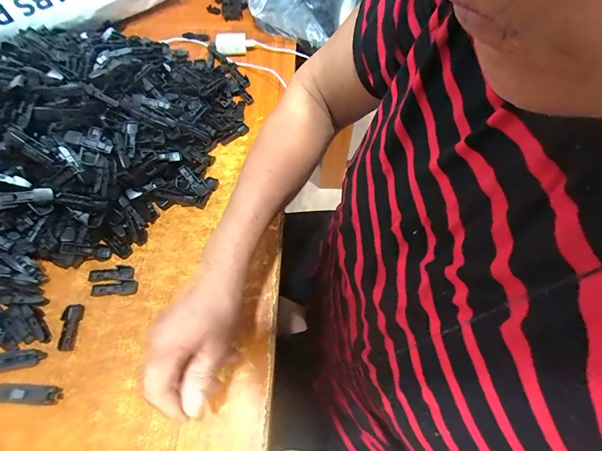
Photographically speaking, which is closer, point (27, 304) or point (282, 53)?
point (27, 304)

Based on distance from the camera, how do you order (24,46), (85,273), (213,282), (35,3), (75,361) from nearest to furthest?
(213,282), (75,361), (85,273), (24,46), (35,3)

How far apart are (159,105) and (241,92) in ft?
0.48

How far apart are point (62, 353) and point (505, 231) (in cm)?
43.5

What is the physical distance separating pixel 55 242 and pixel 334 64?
0.37 metres

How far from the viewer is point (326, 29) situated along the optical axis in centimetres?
60.3

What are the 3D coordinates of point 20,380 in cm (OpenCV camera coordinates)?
(-30.1, 16.6, 33.7)

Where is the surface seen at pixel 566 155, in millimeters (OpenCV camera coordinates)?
(116, -31, 138)

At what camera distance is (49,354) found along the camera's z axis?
0.35m

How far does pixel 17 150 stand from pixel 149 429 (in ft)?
1.11

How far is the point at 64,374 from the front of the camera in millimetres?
339

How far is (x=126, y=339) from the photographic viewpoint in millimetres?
357

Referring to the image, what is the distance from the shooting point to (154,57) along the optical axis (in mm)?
507

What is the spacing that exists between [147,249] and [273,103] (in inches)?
12.40

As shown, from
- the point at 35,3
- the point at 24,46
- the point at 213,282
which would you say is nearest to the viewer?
the point at 213,282

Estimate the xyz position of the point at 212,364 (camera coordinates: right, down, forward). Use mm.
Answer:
(-73, 115, 260)

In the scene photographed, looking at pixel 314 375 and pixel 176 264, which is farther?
pixel 314 375

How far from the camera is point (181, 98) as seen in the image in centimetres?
48.4

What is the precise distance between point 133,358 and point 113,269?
4.44 inches

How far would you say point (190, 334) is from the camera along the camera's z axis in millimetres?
252

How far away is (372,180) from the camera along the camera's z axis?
25.5 cm

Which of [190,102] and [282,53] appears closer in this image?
[190,102]

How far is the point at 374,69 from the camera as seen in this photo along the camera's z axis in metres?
0.26
